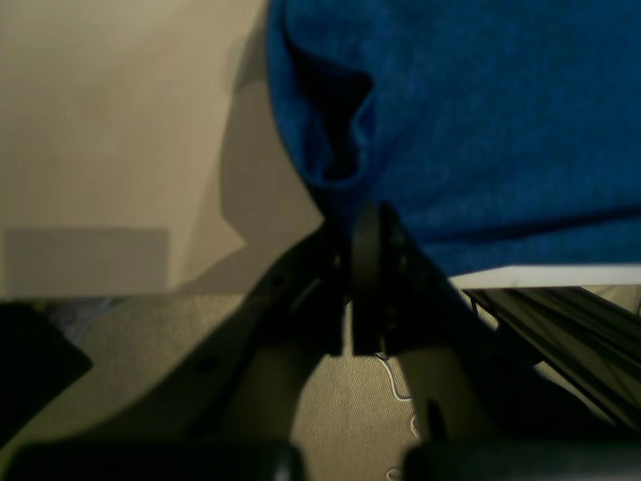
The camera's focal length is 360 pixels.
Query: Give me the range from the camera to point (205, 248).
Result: Approximately 13.2cm.
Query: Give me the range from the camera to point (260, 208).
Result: Approximately 13.0cm.
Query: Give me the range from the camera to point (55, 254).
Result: Approximately 13.0cm.
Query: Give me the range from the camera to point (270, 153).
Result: Approximately 12.6cm.
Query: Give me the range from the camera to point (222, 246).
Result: Approximately 13.2cm.
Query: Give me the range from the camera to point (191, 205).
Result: Approximately 12.8cm.
